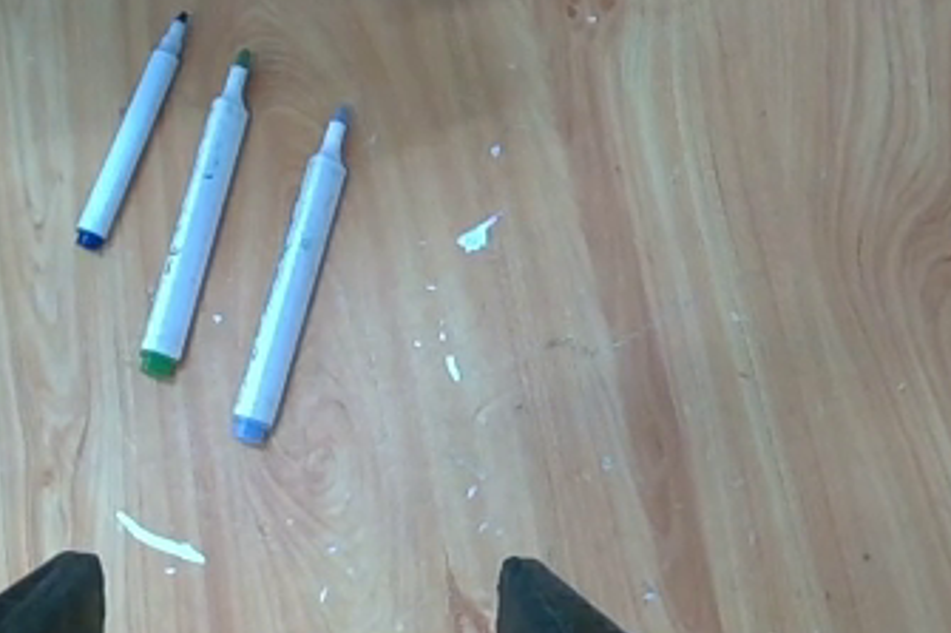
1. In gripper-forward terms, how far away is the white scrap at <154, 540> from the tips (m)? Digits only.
0.122
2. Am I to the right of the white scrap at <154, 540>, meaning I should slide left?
yep
